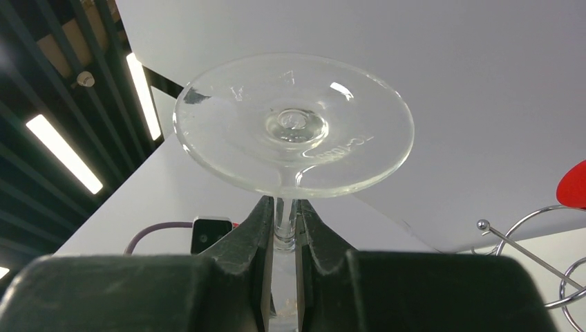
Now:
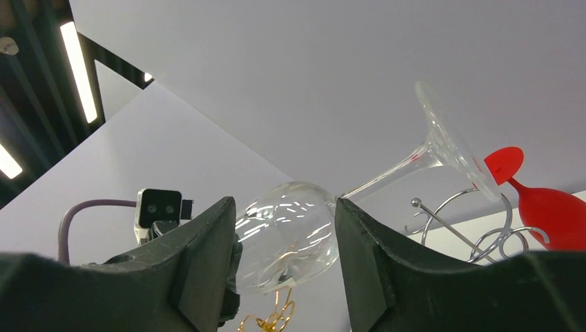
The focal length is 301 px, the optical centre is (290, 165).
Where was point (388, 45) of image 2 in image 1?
[441, 46]
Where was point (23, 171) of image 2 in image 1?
[103, 187]
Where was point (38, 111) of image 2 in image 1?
[111, 132]
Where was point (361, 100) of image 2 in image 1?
[412, 107]
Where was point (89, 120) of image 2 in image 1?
[154, 137]
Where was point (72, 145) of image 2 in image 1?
[140, 160]
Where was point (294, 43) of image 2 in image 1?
[336, 52]
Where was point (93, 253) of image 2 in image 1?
hidden
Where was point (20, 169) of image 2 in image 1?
[100, 185]
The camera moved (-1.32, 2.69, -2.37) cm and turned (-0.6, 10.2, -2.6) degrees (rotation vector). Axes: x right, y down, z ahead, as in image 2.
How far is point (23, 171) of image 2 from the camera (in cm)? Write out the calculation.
Match in image 1: (103, 187)
Lens distortion: small
Without the rotation = (103, 187) rotated by (0.6, -10.2, 2.6) degrees = (18, 176)
Shift in x = 18 − 23 = -5 px, too small to triangulate
Depth ≈ 238.7 cm
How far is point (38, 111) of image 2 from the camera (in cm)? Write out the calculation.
Match in image 1: (111, 132)
Lens distortion: small
Without the rotation = (111, 132) rotated by (0.6, -10.2, 2.6) degrees = (31, 113)
Shift in x = 31 − 38 = -7 px, too small to triangulate
Depth ≈ 214.0 cm
